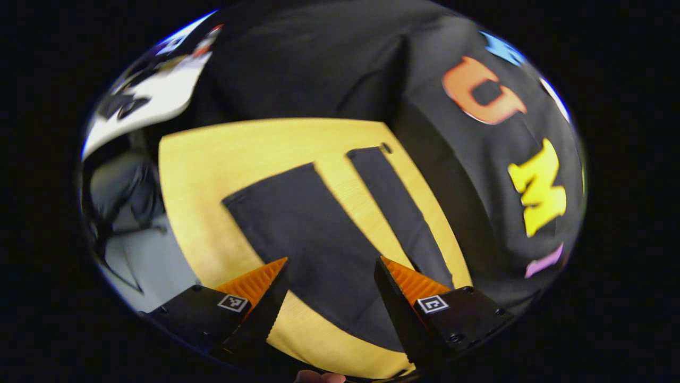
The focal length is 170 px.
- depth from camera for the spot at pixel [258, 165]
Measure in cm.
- ~23 cm
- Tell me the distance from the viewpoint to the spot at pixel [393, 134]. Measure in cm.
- ~63 cm
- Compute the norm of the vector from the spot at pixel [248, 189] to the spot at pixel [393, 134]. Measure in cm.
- ~61 cm
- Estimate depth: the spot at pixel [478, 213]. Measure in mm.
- ~500 mm
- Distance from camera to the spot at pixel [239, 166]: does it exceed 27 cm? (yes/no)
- no
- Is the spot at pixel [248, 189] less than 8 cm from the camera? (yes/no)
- no
